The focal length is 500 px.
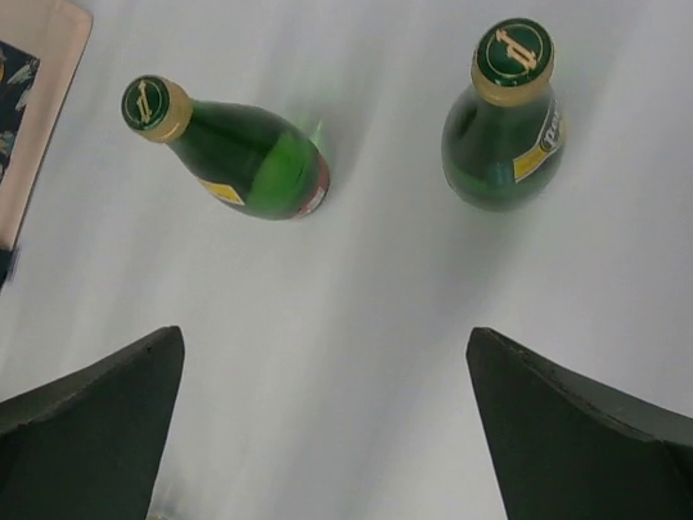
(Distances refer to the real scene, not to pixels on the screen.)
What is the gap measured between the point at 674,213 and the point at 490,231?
113 millimetres

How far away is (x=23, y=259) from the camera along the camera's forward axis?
0.463m

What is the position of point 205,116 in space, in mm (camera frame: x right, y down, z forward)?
(-69, -70, 245)

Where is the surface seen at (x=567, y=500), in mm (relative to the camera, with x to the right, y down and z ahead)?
(39, 42, 87)

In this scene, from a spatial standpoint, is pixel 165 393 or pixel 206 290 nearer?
pixel 165 393

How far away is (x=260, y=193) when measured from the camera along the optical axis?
0.981ft

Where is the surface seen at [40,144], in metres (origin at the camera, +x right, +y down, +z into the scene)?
(-0.287, -0.108, 0.461)

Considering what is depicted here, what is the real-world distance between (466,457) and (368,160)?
0.225 meters

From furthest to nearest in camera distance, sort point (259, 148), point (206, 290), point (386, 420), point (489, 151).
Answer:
point (206, 290) → point (386, 420) → point (259, 148) → point (489, 151)

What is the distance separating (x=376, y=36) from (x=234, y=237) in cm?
18.9

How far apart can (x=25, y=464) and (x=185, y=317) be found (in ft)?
1.168

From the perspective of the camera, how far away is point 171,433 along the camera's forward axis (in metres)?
0.412

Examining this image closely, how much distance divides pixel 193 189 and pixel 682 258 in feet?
1.175

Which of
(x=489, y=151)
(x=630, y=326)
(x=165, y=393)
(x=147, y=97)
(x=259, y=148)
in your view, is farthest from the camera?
(x=630, y=326)

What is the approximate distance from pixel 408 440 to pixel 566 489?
0.944ft

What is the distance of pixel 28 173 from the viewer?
46.3 centimetres

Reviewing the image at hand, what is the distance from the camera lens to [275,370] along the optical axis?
0.390m

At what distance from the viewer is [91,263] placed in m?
0.442

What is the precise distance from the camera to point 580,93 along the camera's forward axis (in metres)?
0.344

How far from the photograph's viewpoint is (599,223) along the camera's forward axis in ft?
1.105

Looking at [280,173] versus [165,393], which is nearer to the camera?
[165,393]

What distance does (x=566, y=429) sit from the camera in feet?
0.288

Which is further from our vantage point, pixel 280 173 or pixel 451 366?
pixel 451 366
